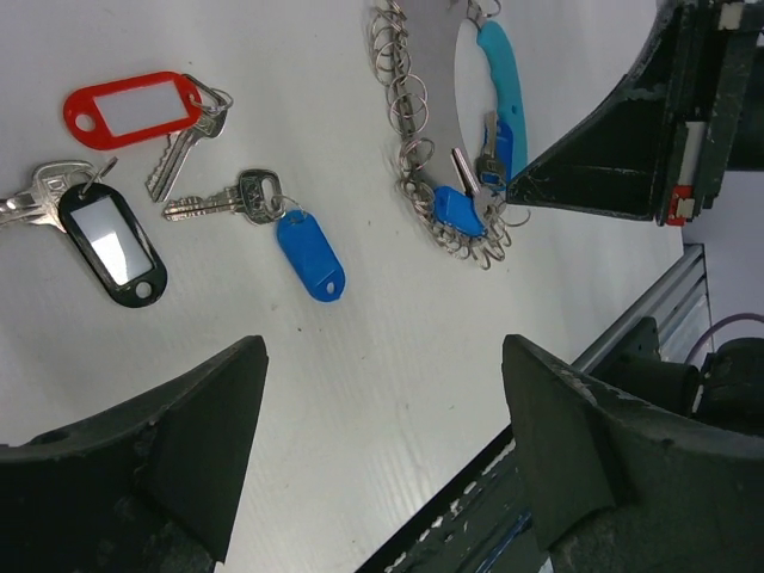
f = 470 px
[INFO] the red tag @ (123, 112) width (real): 2 cm
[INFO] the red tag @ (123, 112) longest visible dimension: 5 cm
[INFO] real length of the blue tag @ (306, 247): 5 cm
